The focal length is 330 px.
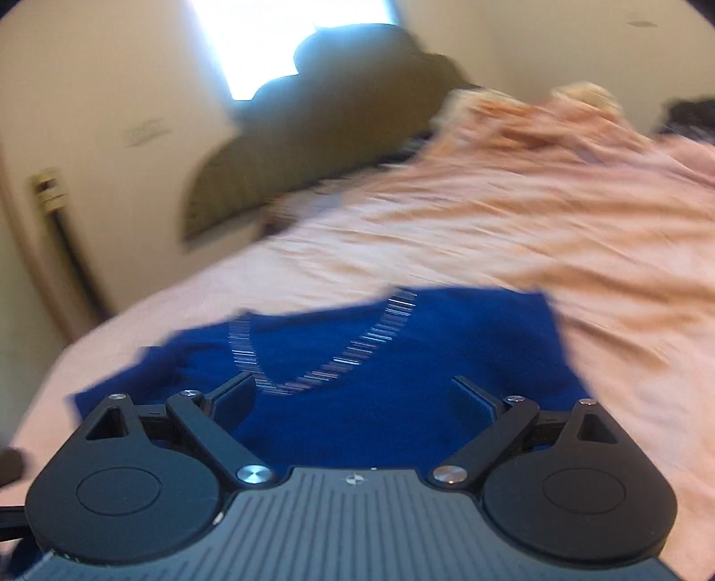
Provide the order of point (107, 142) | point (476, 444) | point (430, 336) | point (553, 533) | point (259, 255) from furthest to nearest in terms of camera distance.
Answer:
1. point (107, 142)
2. point (259, 255)
3. point (430, 336)
4. point (476, 444)
5. point (553, 533)

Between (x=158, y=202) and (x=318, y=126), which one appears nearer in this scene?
(x=158, y=202)

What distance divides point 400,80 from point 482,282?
165.7 centimetres

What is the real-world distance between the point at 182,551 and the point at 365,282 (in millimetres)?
328

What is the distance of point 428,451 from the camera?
0.157 m

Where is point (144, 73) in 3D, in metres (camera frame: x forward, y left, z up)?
(0.981, 0.913, 0.992)

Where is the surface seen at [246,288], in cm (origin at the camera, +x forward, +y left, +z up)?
(44.8, 14.9, 1.6)

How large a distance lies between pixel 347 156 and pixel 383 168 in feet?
1.205

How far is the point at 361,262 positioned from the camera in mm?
401

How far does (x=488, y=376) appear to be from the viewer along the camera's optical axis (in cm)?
18.6

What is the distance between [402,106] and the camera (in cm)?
152.4

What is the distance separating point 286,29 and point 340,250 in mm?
1505

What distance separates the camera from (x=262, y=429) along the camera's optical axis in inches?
8.05

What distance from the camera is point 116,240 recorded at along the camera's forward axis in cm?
115.3

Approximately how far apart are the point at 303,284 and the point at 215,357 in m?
0.144

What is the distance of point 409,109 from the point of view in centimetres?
154.2

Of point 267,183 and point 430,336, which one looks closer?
point 430,336

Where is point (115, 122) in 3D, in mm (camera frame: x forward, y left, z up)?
(997, 1018, 760)

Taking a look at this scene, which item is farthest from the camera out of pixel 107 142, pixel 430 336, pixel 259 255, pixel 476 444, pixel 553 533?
pixel 107 142

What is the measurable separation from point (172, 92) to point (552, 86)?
214.6cm

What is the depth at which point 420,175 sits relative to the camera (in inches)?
26.52

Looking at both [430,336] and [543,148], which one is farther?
[543,148]

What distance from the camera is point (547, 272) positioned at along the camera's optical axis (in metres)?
0.254
